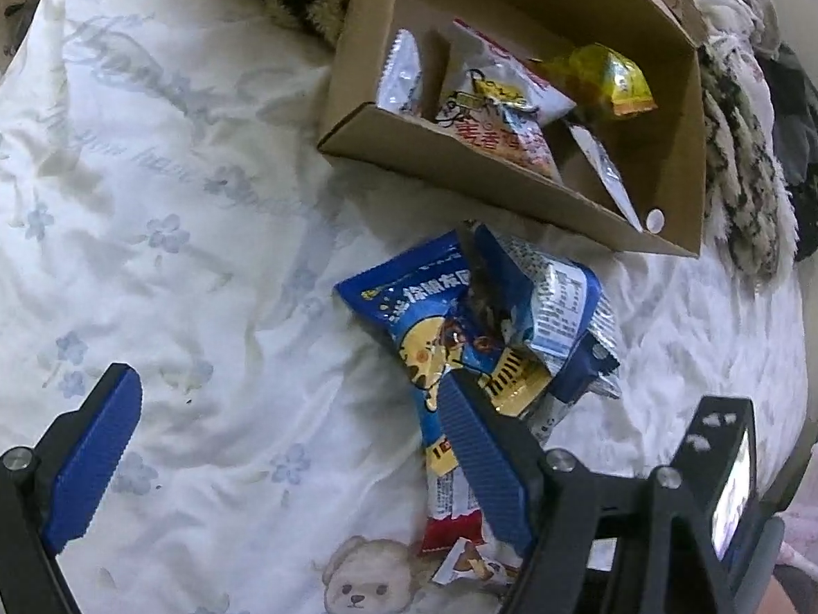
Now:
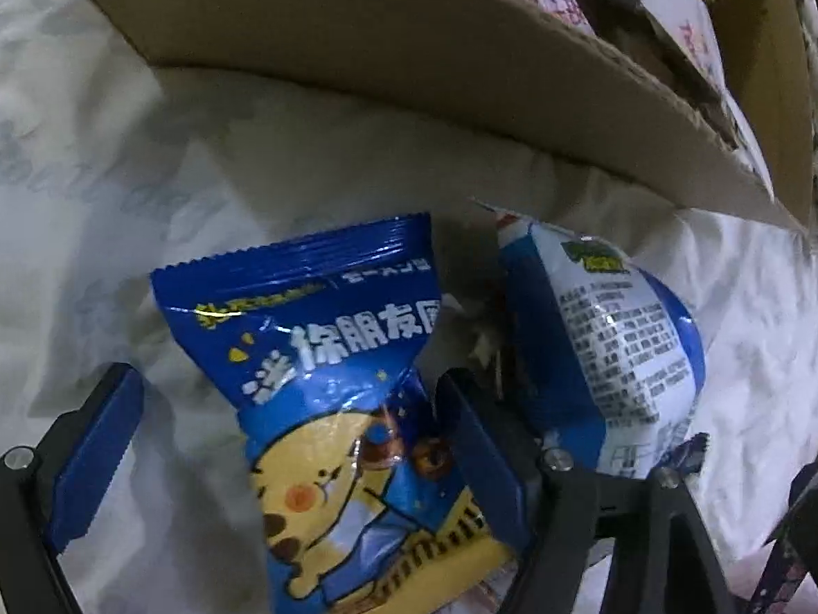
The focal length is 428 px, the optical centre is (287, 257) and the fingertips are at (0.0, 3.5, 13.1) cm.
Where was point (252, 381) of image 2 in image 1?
[392, 315]
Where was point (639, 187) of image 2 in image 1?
[580, 236]
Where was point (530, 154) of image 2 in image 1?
[511, 216]
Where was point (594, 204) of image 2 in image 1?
[550, 245]
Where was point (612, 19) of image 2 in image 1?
[565, 137]
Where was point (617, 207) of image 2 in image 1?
[565, 247]
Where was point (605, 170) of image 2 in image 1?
[557, 226]
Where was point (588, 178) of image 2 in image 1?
[546, 230]
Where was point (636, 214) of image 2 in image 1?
[579, 252]
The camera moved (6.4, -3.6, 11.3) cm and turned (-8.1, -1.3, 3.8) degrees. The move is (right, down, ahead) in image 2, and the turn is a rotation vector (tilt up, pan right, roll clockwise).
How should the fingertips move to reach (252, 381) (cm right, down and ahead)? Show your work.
In image 1: (392, 315)
Lens distortion: small
With the camera's turn undone = (392, 315) rotated by (8.1, 1.3, -3.8) degrees = (403, 247)
Parallax in x = 403 - 252 = 151 px
Pixels from centre = 403 - 287 = 116 px
Depth = (focal length * move right - pixels from centre * move ahead) / parallax = (428 * 6.4 - 116 * 11.3) / 151 = (2739.2 - 1310.8) / 151 = 1428.4 / 151 = 9.5 cm
Right of the camera = (x - centre x) * depth / focal length = (252 - 287) * 9.5 / 428 = -0.8 cm
Down from the camera = (y - centre y) * depth / focal length = (381 - 257) * 9.5 / 428 = 2.8 cm
From the fingertips = (right, down, depth) - fingertips = (-0.8, 2.8, 9.5) - (0.0, 3.5, 13.1) = (-0.8, -0.7, -3.6) cm
Between the fingers? maybe
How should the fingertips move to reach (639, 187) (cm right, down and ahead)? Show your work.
In image 1: (580, 236)
Lens distortion: too large to triangulate
Estimated depth: about 14.7 cm
Right of the camera: about 16.4 cm
Down from the camera: about -3.2 cm
From the fingertips = (right, down, depth) - fingertips = (16.4, -3.2, 14.7) - (0.0, 3.5, 13.1) = (16.4, -6.7, 1.6) cm
Between the fingers? no
